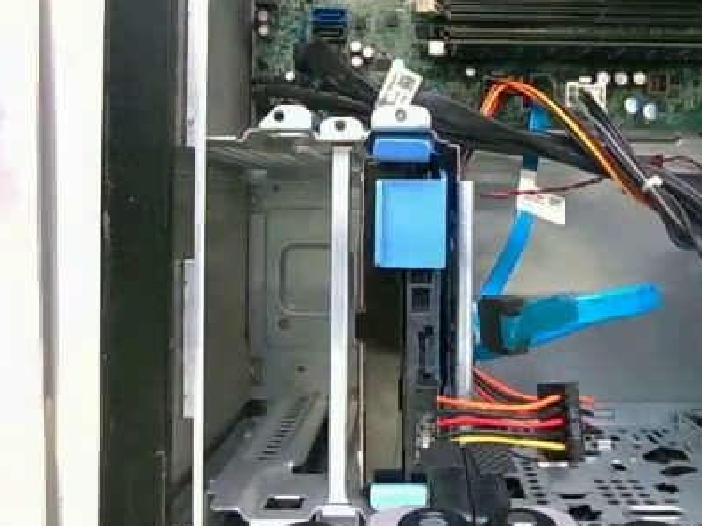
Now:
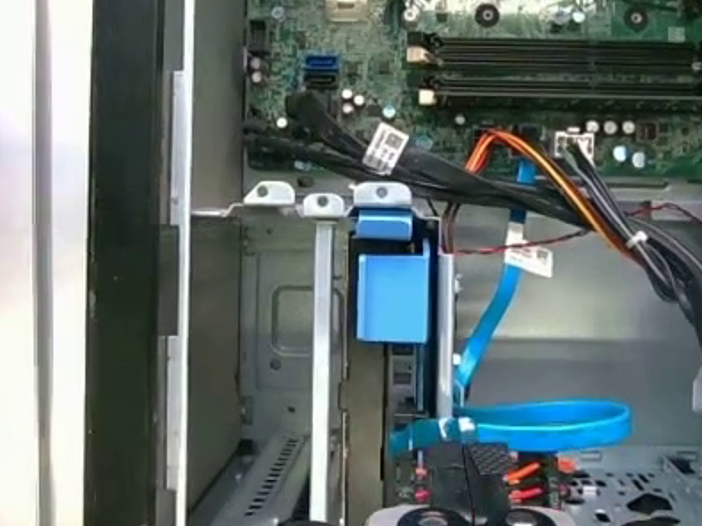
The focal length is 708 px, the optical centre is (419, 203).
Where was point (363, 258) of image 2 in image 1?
[380, 183]
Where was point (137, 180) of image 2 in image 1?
[152, 99]
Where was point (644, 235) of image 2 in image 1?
[658, 180]
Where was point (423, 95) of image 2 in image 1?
[433, 45]
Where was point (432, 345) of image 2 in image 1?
[451, 274]
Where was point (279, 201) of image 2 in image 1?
[296, 126]
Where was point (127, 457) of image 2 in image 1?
[143, 382]
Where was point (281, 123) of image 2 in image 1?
[289, 76]
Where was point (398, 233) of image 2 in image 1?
[417, 155]
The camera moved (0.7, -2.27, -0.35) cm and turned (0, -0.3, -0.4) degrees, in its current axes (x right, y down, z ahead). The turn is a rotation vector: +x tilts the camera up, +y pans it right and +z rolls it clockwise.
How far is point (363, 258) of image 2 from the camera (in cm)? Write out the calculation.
Same point in image 1: (380, 183)
Lens distortion: small
Without the rotation = (380, 183) rotated by (0, 0.3, 0.4) degrees = (384, 183)
Shift in y = 183 - 258 = -75 px
Pixels from centre = 183 - 203 = -20 px
Depth = (focal length * move down - pixels from centre * move ahead) / shift = (708 * (-2.27) - (-20) * (-0.35)) / (-75) = (-1607.16 - 7) / (-75) = -1614.16 / (-75) = 21.5 cm
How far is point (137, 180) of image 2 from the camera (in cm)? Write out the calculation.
Same point in image 1: (152, 99)
Lens distortion: small
Without the rotation = (152, 99) rotated by (0, 0.3, 0.4) degrees = (157, 97)
Shift in y = 97 - 180 = -83 px
Pixels from centre = 97 - 203 = -106 px
Depth = (focal length * move down - pixels from centre * move ahead) / shift = (708 * (-2.27) - (-106) * (-0.35)) / (-83) = (-1607.16 - 37.1) / (-83) = -1644.26 / (-83) = 19.8 cm
